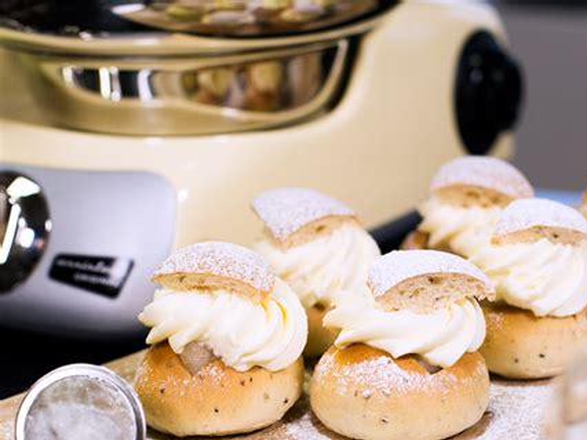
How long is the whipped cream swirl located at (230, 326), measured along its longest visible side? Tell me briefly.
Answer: Probably 0.076 m.
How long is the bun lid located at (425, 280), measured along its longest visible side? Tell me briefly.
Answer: Probably 0.056 m.
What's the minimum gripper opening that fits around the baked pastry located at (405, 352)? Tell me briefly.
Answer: I'd estimate 0.082 m.
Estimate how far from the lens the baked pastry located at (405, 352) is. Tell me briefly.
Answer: The camera is 0.804 m from the baked pastry located at (405, 352).
